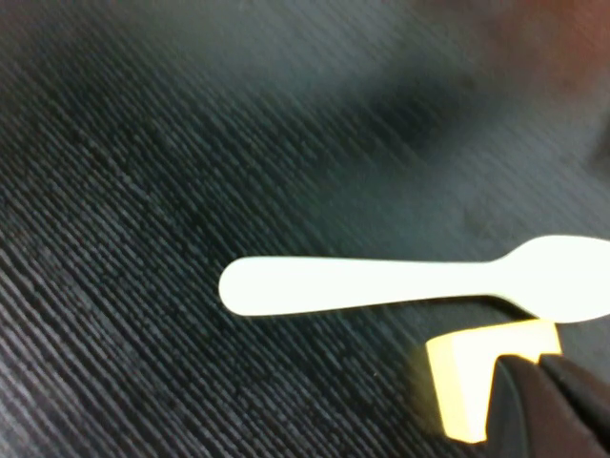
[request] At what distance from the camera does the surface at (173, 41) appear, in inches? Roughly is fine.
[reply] 10 in
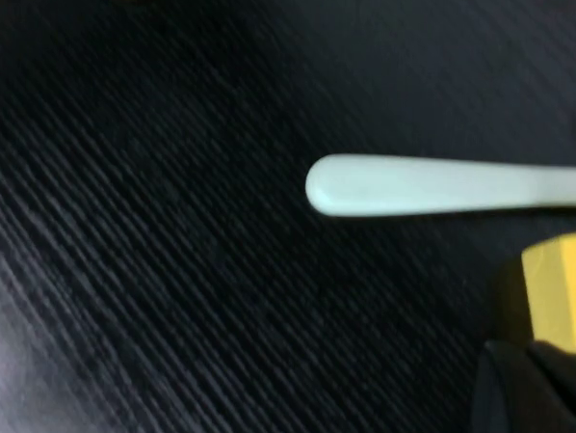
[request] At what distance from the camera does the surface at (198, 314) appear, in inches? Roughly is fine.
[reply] 9 in
